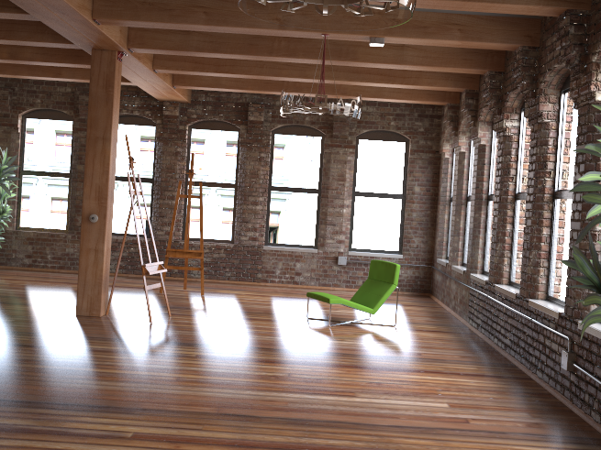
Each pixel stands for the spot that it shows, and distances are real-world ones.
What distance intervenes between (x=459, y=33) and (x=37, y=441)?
5.35 metres

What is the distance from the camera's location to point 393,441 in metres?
5.12

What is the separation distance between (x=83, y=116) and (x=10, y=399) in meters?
9.24

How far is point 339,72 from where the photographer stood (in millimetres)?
10769

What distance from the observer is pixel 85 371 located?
655 centimetres

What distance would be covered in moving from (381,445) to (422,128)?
9.72m

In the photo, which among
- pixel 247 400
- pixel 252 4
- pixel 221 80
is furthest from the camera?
pixel 221 80

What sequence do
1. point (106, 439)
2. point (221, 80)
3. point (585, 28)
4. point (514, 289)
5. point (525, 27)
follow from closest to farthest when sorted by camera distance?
point (106, 439), point (585, 28), point (525, 27), point (514, 289), point (221, 80)

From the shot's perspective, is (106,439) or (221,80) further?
(221,80)

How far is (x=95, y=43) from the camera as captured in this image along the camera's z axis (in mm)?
8989

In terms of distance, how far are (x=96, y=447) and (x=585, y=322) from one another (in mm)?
2760

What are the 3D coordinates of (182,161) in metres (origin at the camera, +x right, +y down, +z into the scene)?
(-2.07, -1.11, 14.25)

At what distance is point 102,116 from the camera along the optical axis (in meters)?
9.37

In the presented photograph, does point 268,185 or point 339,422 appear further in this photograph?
point 268,185

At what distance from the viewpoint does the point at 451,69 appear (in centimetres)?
935

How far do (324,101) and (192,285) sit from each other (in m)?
6.60

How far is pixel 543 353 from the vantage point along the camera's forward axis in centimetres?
720

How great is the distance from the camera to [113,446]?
4663 millimetres

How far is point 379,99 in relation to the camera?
12.3 m

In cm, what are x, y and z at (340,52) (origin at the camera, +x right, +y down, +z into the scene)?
(46, -198, 930)

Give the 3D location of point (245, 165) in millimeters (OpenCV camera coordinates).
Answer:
(-960, -1042, 14195)

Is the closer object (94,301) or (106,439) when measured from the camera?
(106,439)

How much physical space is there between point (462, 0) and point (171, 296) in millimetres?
6884
